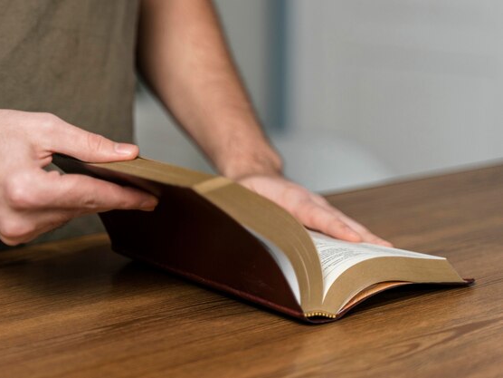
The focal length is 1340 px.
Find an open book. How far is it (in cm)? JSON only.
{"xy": [250, 243], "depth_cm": 89.6}
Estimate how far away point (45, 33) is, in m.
1.28
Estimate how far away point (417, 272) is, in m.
0.95
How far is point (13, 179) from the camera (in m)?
0.89
